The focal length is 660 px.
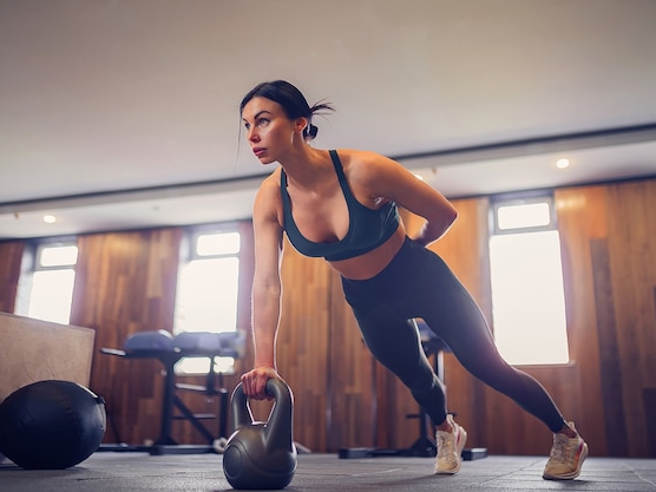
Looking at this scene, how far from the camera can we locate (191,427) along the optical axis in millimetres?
6471

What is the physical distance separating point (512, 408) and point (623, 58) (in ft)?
9.81

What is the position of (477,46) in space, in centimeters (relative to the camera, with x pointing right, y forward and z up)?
(92, 403, 122)

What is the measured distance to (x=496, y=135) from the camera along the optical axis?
208 inches

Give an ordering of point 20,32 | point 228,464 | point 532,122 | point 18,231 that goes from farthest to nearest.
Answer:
point 18,231
point 532,122
point 20,32
point 228,464

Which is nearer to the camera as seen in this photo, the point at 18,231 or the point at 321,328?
the point at 321,328

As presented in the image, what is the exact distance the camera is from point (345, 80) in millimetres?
4457

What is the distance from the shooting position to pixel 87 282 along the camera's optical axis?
7.37 meters

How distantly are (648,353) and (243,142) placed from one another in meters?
3.75

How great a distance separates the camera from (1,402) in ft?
8.47

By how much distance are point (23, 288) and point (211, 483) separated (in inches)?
262

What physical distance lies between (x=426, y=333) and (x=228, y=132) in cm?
233

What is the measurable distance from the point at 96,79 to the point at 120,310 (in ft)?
10.9

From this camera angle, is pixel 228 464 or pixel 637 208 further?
pixel 637 208

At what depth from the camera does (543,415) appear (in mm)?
2022

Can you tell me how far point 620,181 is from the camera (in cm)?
585

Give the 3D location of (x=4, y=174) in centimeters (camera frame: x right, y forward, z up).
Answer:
(-303, 615, 67)

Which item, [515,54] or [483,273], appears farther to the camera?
[483,273]

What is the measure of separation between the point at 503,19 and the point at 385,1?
697 mm

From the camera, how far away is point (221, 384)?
6.08 m

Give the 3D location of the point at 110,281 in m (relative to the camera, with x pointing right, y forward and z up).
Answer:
(-2.41, 7.27, -0.39)

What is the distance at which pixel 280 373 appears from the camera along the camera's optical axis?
639 centimetres

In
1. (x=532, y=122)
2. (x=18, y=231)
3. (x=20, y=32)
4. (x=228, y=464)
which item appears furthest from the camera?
(x=18, y=231)
